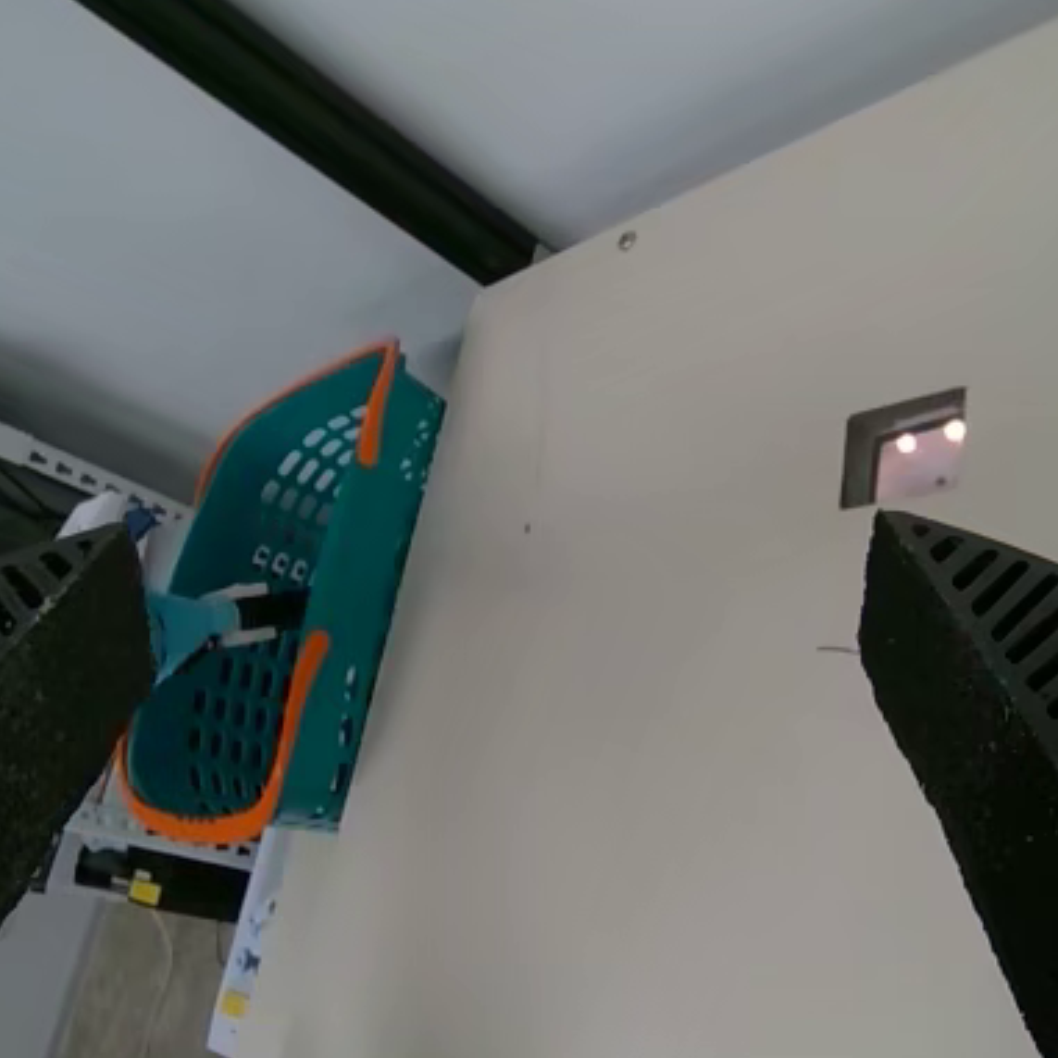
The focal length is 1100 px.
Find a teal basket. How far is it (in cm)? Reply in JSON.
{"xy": [248, 742], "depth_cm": 92.1}
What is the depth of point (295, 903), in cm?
77.7
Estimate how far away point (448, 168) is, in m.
0.79
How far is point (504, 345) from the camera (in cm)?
79.0
